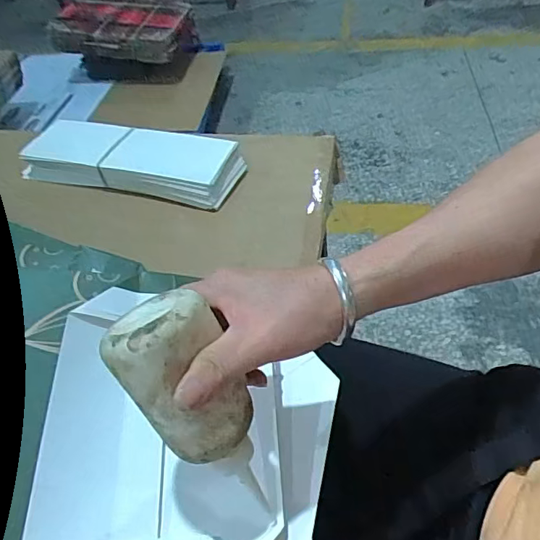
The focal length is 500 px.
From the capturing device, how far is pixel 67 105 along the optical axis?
191.6 cm

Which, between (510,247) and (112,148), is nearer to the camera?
(510,247)

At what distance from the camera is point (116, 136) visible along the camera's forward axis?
25.71 inches

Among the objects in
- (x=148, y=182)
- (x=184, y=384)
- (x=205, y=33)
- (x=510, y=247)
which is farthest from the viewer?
(x=205, y=33)

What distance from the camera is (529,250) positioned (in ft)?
1.042

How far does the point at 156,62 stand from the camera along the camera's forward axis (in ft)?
6.065

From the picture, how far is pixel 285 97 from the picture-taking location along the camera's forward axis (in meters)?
2.174

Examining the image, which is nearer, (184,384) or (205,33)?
(184,384)

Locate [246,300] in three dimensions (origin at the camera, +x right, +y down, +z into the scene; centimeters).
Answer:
(-1.4, 1.8, 29.6)

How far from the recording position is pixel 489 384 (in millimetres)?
434

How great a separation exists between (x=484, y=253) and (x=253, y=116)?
6.131 ft

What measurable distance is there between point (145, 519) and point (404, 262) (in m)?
0.243

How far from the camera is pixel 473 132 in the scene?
207.3 cm

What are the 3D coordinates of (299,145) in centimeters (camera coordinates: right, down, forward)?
(4.1, -17.3, 70.0)

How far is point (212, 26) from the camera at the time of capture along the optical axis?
8.194ft

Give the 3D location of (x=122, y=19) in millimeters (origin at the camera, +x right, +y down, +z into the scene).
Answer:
(-521, -888, 1780)

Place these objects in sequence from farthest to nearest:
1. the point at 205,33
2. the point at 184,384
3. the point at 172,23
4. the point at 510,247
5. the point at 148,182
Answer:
1. the point at 205,33
2. the point at 172,23
3. the point at 148,182
4. the point at 510,247
5. the point at 184,384

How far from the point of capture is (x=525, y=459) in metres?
0.337

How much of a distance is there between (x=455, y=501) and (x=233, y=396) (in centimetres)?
19.5

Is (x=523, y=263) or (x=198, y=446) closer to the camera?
(x=198, y=446)

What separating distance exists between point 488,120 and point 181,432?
7.245 feet

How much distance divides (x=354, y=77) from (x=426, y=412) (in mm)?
2149

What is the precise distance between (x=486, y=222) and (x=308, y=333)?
0.132m
